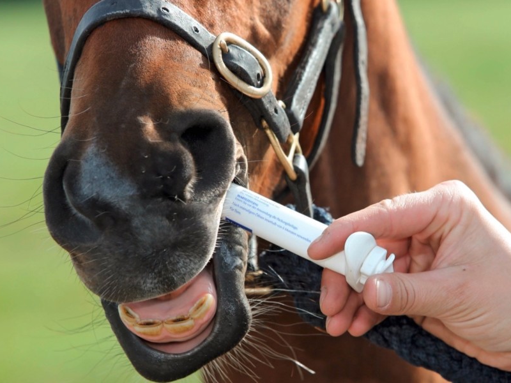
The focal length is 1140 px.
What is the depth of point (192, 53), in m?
0.69
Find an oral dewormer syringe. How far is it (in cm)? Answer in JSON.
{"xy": [303, 235], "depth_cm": 67.9}
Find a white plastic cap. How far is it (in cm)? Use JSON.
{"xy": [365, 260], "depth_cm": 66.6}
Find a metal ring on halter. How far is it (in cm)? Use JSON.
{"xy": [231, 75], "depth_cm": 70.5}
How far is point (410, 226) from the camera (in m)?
0.69
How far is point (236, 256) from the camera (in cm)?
70.0
